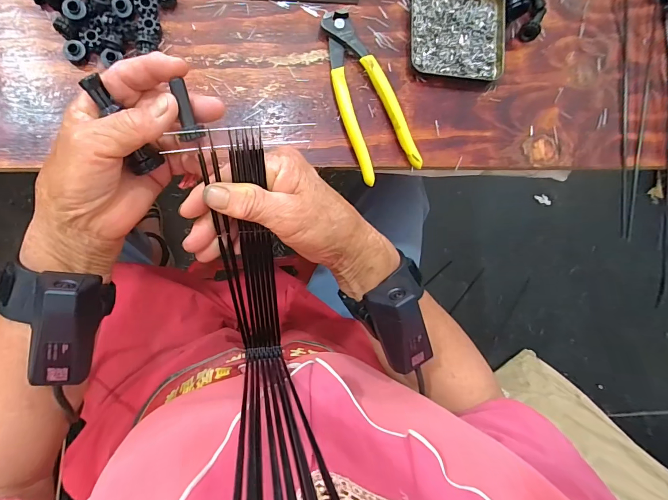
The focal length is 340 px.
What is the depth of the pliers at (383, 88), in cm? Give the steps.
Edges: (320, 23), (375, 174)
Actual span across the view ≈ 15.2 cm
Span in the image = √((375 - 320)² + (174 - 23)²) = 161 px
Depth = focal length · actual span / span in the image = 340 · 15.2 / 161 = 32.1 cm
